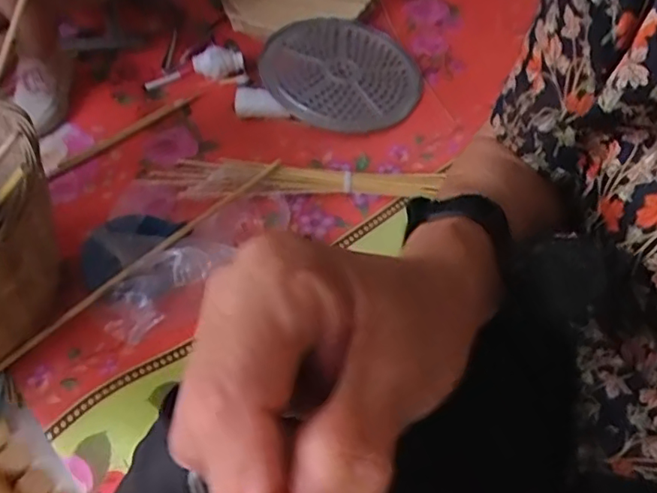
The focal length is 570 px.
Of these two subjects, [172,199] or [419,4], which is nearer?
[172,199]

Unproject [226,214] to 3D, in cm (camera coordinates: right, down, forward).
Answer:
(-17.0, -5.2, 94.9)

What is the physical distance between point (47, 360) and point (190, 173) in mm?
399

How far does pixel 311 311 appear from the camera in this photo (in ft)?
0.489

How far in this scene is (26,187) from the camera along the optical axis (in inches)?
26.22

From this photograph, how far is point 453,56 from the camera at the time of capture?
1.361 metres

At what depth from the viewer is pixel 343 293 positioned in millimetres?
157

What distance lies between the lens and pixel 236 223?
942 millimetres

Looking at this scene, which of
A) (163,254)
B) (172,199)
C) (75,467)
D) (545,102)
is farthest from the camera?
(172,199)

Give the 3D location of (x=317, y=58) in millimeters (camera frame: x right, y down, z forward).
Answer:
(-25, -413, 1264)

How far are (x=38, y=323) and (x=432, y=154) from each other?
2.420 feet

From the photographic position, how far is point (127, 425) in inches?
27.49

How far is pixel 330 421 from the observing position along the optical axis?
0.137 meters

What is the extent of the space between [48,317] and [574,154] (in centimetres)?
72.2

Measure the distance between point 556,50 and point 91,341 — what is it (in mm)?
713

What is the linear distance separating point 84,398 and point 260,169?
493 mm

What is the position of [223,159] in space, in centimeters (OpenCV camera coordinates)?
(-19.5, -16.1, 105.6)

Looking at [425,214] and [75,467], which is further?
[75,467]

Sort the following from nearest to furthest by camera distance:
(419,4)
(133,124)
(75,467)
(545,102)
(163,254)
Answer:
(545,102), (75,467), (163,254), (133,124), (419,4)

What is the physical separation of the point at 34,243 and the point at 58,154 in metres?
0.539

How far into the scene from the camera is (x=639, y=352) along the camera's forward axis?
282mm

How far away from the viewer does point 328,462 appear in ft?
0.430

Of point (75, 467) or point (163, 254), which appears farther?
point (163, 254)
